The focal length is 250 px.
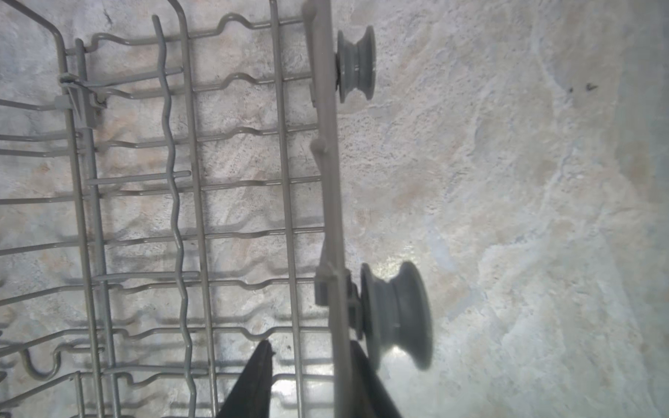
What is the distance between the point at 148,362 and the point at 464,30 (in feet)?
0.923

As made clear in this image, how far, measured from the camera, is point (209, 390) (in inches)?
6.30

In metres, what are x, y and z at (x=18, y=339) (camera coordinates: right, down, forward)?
(-0.234, 0.091, 0.157)

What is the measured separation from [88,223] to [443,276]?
0.773 feet

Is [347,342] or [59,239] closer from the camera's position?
[347,342]

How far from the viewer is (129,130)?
150mm

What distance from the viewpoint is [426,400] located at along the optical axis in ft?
0.533

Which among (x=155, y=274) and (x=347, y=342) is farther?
(x=155, y=274)

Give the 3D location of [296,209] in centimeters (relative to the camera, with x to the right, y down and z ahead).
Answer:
(-2.5, 0.0, 15.6)

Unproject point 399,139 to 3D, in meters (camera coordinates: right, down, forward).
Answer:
(0.037, -0.039, 0.155)

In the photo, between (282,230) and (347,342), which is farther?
(282,230)

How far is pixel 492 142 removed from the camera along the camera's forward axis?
0.156 metres

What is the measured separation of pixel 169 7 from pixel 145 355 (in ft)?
0.714

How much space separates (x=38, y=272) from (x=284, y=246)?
0.590 feet

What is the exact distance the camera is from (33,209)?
151 millimetres

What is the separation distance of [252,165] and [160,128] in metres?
0.065

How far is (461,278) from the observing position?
159 millimetres

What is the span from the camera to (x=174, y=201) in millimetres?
153

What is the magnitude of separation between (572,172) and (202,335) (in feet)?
0.800

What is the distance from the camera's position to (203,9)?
149 millimetres

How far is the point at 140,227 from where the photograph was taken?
153 mm
